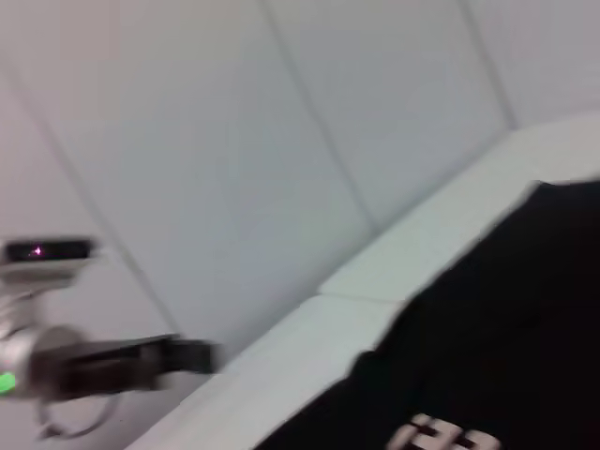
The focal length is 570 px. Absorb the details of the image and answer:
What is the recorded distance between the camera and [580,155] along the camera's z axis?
86.7 centimetres

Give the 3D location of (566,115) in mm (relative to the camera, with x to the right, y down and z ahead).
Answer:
(487, -208, 1070)

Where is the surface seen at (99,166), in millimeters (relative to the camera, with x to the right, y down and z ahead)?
(-297, -88, 826)

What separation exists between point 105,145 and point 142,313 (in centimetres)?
25.5

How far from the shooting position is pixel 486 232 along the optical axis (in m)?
0.79

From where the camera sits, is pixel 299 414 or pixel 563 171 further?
pixel 563 171

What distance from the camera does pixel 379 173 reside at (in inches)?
40.49

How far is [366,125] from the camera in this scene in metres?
1.01

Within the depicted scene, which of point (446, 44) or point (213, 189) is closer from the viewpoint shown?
point (213, 189)

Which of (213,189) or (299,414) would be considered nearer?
(299,414)

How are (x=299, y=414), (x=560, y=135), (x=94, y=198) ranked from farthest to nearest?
(x=560, y=135) > (x=94, y=198) > (x=299, y=414)

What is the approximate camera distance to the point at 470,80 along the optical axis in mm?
1108

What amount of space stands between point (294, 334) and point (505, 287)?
31.7cm

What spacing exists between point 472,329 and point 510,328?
42 millimetres

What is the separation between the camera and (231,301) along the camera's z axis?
921mm

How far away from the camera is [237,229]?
0.92 m

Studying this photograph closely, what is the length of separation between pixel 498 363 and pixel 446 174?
2.044 ft

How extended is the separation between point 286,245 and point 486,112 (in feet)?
1.64

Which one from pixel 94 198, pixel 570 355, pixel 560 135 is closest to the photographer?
pixel 570 355

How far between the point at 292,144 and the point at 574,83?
52.1 cm

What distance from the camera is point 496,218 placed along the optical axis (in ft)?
2.68

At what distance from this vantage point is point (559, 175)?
83.9 cm

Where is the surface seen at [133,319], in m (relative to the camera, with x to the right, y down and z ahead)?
(-0.258, 0.139, 0.857)
